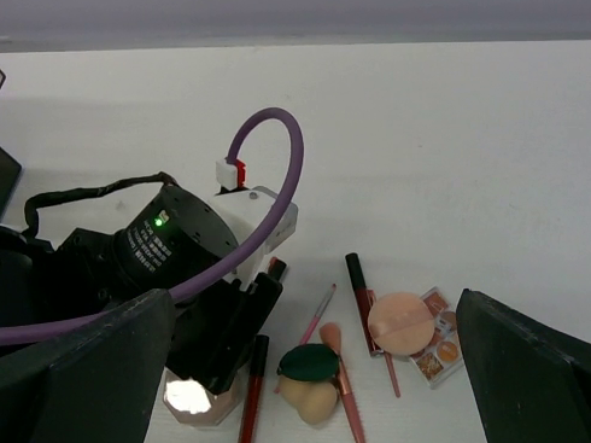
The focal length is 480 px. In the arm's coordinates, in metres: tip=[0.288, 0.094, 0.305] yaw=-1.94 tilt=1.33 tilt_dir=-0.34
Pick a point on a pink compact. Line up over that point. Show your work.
Pink compact: at (401, 320)
Going straight down, the gripper lands at: (359, 414)
Offset right in the picture: about 0.042 m
Offset up in the picture: about 0.077 m
Picture right, in the arm's axes = (cos(yaw), sin(yaw)) = (cos(-1.94), sin(-1.94)) = (-0.361, -0.933)
Picture up, in the arm's axes = (-sin(yaw), cos(yaw)) = (0.933, -0.361)
Move = offset right * picture right + offset up * picture up = 0.042 * (-0.361, -0.933) + 0.077 * (0.933, -0.361) = (0.057, -0.067) m
Target = tip + move = (0.288, 0.094) + (0.057, -0.067) = (0.345, 0.027) m
Distance to move = sqrt(0.057^2 + (-0.067)^2) = 0.088 m
Lined up before the move (within 0.02 m)? 0.088 >= 0.02, so no
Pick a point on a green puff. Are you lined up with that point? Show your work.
Green puff: at (309, 362)
Going straight down, the gripper lands at: (359, 414)
Offset right in the picture: about -0.040 m
Offset up in the picture: about 0.040 m
Picture right, in the arm's axes = (cos(yaw), sin(yaw)) = (cos(-1.94), sin(-1.94)) = (-0.361, -0.933)
Picture up, in the arm's axes = (-sin(yaw), cos(yaw)) = (0.933, -0.361)
Move = offset right * picture right + offset up * picture up = -0.040 * (-0.361, -0.933) + 0.040 * (0.933, -0.361) = (0.052, 0.023) m
Target = tip + move = (0.288, 0.094) + (0.052, 0.023) = (0.340, 0.117) m
Distance to move = sqrt(0.052^2 + 0.023^2) = 0.057 m
Lined up (within 0.02 m)? 0.057 >= 0.02, so no
